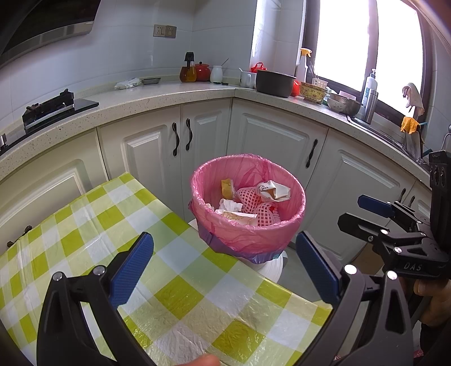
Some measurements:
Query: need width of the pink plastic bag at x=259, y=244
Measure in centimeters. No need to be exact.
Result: 20 centimeters
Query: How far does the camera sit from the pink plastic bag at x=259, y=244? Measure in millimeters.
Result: 287 millimeters
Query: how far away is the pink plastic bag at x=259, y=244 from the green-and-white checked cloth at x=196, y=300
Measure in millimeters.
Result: 142 millimeters
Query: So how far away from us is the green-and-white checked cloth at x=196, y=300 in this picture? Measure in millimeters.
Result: 220 millimeters
